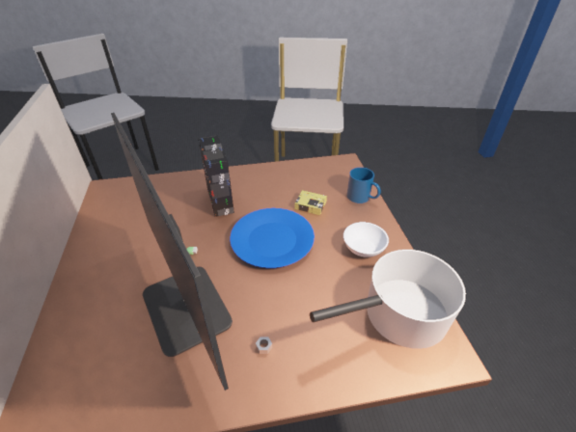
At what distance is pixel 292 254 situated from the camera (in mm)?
1031

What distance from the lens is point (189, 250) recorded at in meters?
1.034

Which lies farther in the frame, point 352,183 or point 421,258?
point 352,183

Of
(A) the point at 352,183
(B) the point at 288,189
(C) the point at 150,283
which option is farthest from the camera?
(B) the point at 288,189

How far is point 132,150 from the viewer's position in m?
0.685

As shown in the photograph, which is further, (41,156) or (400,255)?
(41,156)

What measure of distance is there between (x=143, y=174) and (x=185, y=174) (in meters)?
0.728

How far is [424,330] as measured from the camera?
776mm

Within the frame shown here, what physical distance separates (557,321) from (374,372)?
143.0 cm

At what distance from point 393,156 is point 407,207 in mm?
602

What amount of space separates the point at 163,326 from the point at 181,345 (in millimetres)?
73

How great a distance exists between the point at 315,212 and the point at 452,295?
0.466m

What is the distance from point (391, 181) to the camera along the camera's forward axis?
8.348 ft

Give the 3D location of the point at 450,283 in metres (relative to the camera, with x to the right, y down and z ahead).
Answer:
(0.384, 0.161, 0.871)

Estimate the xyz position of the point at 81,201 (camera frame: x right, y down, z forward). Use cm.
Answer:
(-69.4, -5.0, 121.4)

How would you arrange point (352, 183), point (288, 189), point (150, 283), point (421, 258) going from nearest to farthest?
point (421, 258) → point (150, 283) → point (352, 183) → point (288, 189)

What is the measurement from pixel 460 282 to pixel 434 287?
0.106 meters

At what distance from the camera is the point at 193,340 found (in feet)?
2.730

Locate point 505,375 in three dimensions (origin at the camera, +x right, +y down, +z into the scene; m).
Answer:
(0.901, 0.663, 1.535)

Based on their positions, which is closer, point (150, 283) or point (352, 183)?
point (150, 283)

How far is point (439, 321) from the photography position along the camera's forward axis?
0.755 metres

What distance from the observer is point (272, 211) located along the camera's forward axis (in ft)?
3.795

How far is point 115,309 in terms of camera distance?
2.973ft
